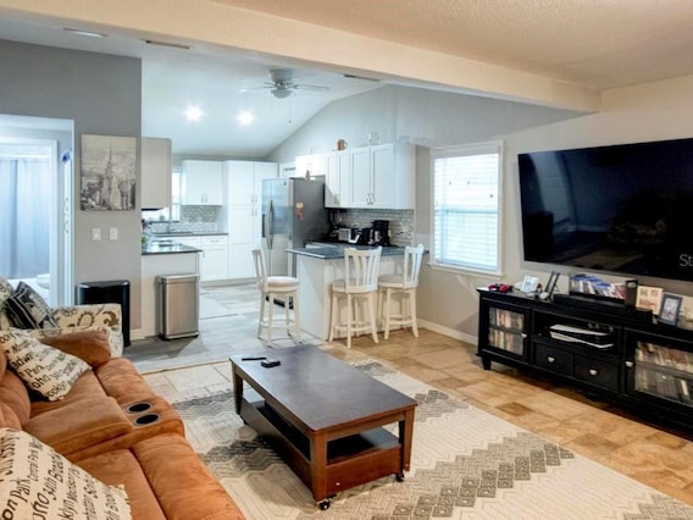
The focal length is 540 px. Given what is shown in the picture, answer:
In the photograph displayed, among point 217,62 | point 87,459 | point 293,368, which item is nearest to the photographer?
point 87,459

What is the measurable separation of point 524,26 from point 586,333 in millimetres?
2267

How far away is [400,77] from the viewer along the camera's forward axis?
129 inches

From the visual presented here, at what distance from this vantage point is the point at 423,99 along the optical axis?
240 inches

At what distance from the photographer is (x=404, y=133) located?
6.39 metres

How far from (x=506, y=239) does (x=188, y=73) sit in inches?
156

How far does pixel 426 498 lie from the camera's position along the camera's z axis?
2.69 m

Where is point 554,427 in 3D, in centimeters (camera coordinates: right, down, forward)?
(137, 111, 355)

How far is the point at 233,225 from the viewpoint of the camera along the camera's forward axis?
9.42 m

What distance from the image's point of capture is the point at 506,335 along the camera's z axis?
4586 mm

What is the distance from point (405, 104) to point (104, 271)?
12.3 feet

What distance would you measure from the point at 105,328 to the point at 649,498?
11.3 ft

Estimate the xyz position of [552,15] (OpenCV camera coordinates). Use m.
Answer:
(1.00, -1.18, 2.61)

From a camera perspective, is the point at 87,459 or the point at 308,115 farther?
the point at 308,115

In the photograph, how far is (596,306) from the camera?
12.7 ft

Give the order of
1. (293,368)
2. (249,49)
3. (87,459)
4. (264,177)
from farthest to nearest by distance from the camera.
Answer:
(264,177) → (293,368) → (249,49) → (87,459)

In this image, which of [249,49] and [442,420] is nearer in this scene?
[249,49]

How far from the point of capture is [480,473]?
2.94 metres

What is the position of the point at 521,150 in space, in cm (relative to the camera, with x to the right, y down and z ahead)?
(163, -101, 501)

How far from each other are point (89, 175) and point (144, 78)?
176cm

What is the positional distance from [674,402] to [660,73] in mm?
2228

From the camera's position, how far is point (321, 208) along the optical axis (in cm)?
782

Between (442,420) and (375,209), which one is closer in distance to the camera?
(442,420)
